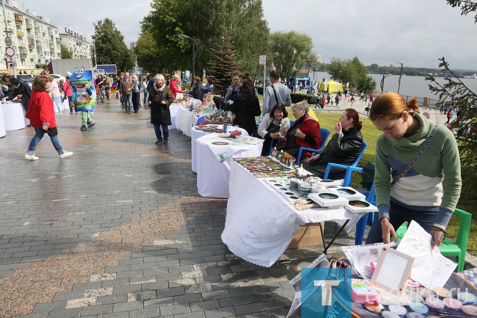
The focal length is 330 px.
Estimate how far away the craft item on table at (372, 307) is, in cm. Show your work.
Edges: (365, 302), (382, 311)
True size ≈ 9.1 cm
Size in the image = √((382 - 365)² + (311 - 302)²) = 19 px
Distance = focal length × true size / size in the image = 330 × 9.1 / 19 = 158.1 cm
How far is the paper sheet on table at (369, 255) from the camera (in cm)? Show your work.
Edges: (341, 249), (398, 244)
True size ≈ 32.6 cm
Size in the image = √((398 - 341)² + (249 - 244)²) = 57 px
Distance = focal length × true size / size in the image = 330 × 32.6 / 57 = 188.7 cm
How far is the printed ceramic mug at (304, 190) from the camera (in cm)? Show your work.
Edges: (304, 181), (304, 197)
True size ≈ 14.5 cm
Size in the image = 197 - 181 = 16 px
Distance = focal length × true size / size in the image = 330 × 14.5 / 16 = 299.1 cm
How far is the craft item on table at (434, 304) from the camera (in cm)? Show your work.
Edges: (425, 299), (444, 307)
True size ≈ 10.1 cm
Size in the image = √((444 - 425)² + (307 - 299)²) = 21 px
Distance = focal length × true size / size in the image = 330 × 10.1 / 21 = 158.7 cm
